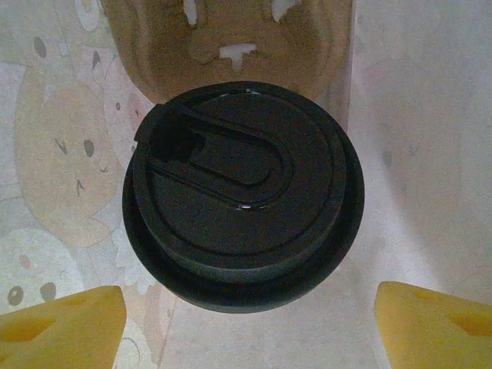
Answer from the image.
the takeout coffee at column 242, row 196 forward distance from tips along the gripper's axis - 0.02 m.
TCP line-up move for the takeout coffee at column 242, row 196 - Left: 0.00 m / up: 0.03 m.
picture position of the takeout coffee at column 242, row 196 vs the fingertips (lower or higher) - Higher.
